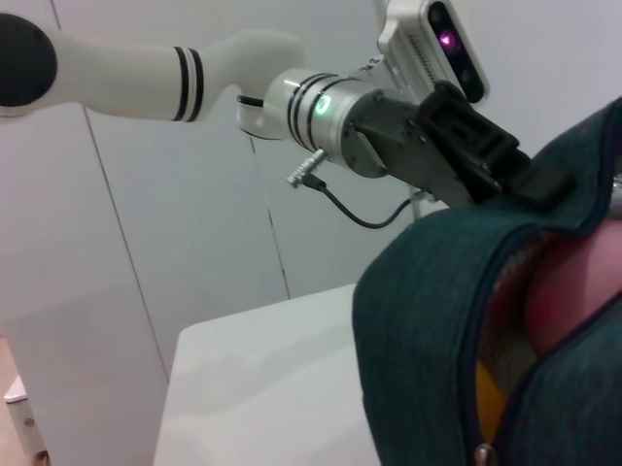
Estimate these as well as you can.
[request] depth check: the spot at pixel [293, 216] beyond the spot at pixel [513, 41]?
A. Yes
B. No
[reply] A
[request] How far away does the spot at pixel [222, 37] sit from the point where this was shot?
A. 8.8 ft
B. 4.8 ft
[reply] B
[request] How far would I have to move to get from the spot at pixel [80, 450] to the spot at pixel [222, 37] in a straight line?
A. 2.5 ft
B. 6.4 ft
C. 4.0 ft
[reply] C
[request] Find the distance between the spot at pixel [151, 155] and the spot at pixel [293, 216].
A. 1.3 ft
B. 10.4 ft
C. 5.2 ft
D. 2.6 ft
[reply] A
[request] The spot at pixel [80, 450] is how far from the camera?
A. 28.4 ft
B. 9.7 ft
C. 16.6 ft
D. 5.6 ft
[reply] D
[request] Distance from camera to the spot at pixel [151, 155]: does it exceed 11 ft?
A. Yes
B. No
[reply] B
